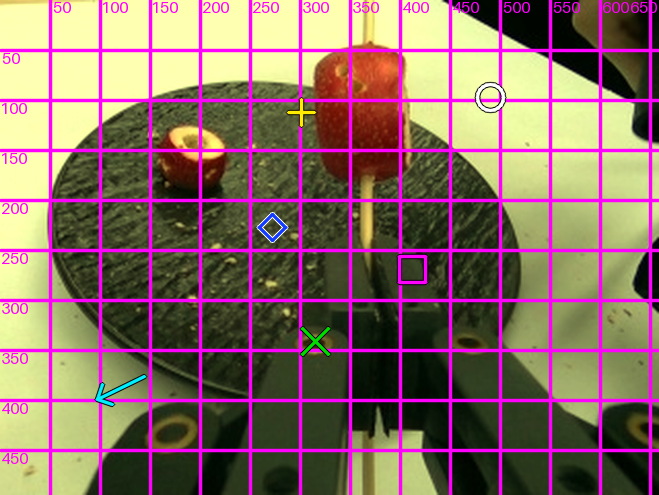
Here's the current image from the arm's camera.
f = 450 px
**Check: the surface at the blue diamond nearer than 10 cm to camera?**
no

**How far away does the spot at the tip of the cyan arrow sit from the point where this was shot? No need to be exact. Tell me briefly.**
I'd estimate 15 cm.

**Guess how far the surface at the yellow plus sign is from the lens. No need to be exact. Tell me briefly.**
About 27 cm.

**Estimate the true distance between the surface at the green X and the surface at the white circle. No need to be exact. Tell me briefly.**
Estimated: 37 cm.

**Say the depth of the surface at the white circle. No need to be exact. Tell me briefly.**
The surface at the white circle sits about 38 cm away.

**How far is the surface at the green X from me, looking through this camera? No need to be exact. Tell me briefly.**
It's 7 cm away.

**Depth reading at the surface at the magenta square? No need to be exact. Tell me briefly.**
Close to 9 cm.

